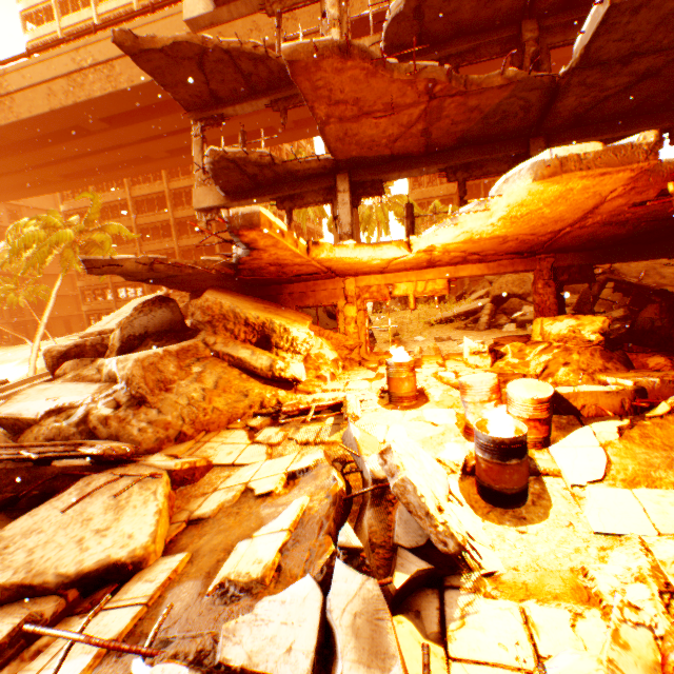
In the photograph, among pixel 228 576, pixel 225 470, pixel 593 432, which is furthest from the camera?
pixel 225 470

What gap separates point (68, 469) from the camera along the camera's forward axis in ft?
14.8

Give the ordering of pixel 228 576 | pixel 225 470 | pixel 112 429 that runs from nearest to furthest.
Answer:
pixel 228 576, pixel 225 470, pixel 112 429

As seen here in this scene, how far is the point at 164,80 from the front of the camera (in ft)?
31.5

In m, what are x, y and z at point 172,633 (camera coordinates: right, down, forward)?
(-1.18, 2.13, 2.42)

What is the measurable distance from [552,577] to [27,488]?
19.6 ft

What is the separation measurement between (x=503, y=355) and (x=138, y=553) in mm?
7150

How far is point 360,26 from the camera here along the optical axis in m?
17.0

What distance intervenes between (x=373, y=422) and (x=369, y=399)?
572mm

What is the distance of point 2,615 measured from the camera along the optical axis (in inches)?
113

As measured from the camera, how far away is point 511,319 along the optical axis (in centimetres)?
1352

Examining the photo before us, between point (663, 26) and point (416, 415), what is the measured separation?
756 centimetres

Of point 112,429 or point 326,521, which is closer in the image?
point 326,521

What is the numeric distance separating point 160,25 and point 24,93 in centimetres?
1069

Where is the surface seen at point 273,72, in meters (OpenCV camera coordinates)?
(-1.80, -7.50, 9.54)

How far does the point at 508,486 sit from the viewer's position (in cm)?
360

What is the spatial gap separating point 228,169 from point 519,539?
990 cm

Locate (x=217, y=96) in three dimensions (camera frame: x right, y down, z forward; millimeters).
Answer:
(-3655, -7358, 10305)

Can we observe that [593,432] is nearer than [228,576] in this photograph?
No

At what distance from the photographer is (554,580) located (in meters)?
2.74

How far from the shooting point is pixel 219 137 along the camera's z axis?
27.3 m

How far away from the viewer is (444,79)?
650 centimetres
